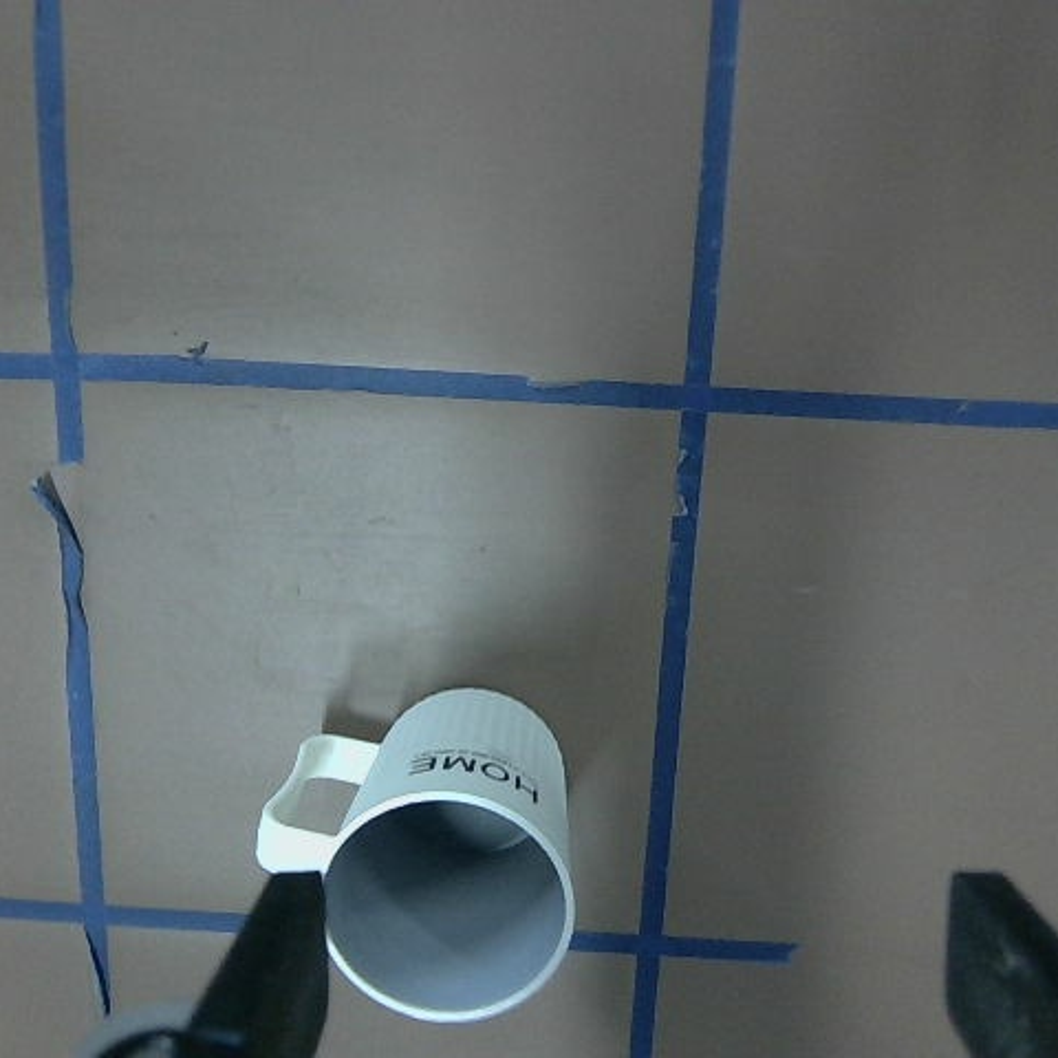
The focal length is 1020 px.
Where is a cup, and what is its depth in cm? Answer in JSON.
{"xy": [492, 926], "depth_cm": 37.6}
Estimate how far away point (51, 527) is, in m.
0.403
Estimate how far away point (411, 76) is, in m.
0.364
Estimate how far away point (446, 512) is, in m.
0.400
